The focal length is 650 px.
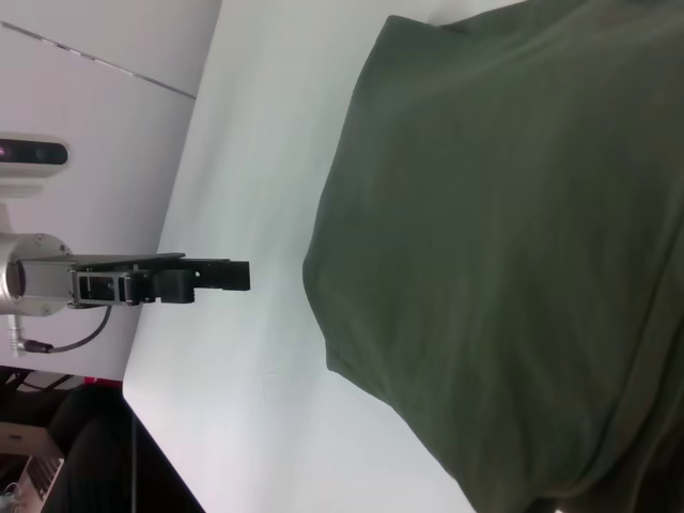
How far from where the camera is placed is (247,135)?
2.187ft

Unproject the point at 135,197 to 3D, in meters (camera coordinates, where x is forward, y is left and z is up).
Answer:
(0.906, 0.297, 0.086)

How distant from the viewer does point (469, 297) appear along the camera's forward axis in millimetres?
326

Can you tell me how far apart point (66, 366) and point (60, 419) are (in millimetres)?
1114

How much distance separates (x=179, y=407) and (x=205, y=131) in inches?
13.10

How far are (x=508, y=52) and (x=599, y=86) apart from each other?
70 mm

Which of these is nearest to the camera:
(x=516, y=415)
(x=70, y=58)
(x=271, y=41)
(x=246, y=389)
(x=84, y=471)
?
(x=516, y=415)

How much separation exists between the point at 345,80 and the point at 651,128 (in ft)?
0.96

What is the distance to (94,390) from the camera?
1.90 m

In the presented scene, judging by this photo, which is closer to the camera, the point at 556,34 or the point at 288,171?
the point at 556,34

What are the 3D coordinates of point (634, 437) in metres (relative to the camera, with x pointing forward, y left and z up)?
(0.240, -0.105, -0.066)

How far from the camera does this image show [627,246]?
0.26 meters

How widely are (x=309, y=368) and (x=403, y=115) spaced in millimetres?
187

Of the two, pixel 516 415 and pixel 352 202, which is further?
pixel 352 202

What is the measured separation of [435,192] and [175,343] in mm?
434

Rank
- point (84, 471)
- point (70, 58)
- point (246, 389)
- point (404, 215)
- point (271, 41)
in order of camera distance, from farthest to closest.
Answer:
point (84, 471), point (70, 58), point (271, 41), point (246, 389), point (404, 215)

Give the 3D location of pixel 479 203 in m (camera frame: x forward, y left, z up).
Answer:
(0.336, -0.068, 0.029)

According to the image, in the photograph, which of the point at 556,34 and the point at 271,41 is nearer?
the point at 556,34

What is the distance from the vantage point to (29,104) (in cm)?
82.6

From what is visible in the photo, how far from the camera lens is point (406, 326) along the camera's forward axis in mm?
360

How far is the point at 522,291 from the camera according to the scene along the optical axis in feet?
0.98

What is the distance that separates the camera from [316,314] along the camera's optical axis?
435 mm

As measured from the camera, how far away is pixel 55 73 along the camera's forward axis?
0.83 meters
